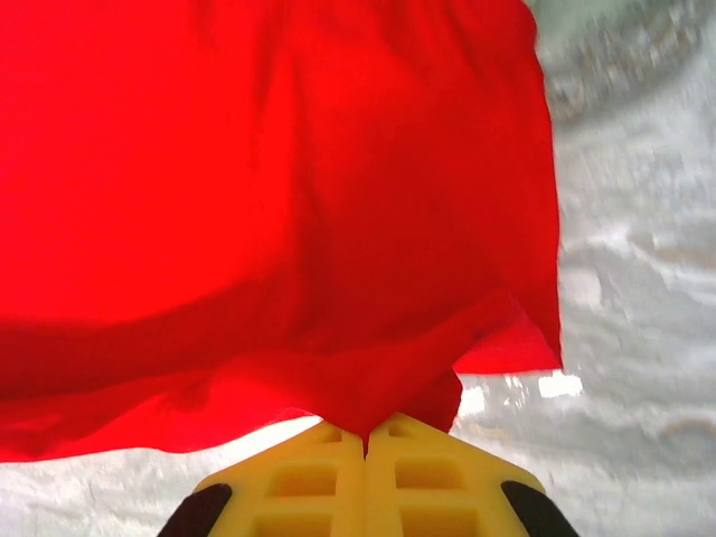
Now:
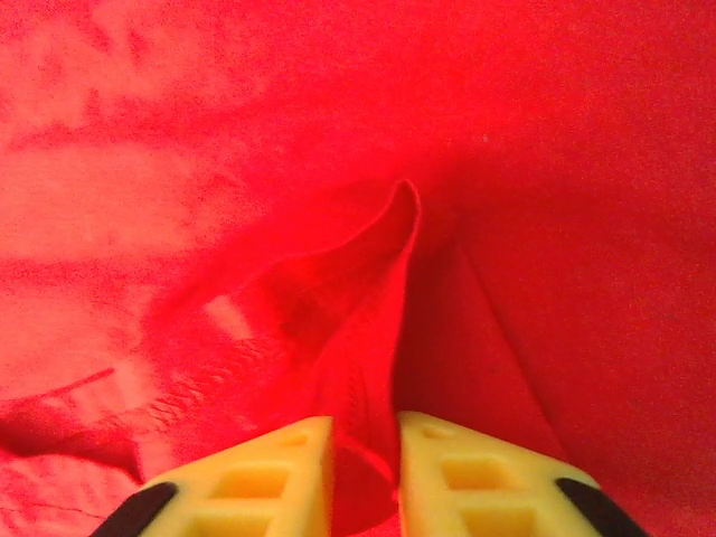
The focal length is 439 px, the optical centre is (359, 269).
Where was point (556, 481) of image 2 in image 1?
on the gripper
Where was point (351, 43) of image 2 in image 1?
out of view
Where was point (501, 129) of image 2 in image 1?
out of view
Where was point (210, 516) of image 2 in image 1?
on the gripper
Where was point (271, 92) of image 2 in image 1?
out of view
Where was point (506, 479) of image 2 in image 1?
on the gripper
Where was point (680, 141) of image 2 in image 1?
out of view
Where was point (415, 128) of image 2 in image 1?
out of view
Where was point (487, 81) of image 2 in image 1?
out of view
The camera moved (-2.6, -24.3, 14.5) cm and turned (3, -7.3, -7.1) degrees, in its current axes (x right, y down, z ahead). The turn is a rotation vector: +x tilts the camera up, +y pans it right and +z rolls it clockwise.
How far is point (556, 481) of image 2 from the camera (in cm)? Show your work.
Match in image 1: it moves with the camera, so can't triangulate
Depth ≈ 6.3 cm
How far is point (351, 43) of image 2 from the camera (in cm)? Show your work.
Match in image 1: out of view, so can't triangulate
Depth ≈ 9.6 cm
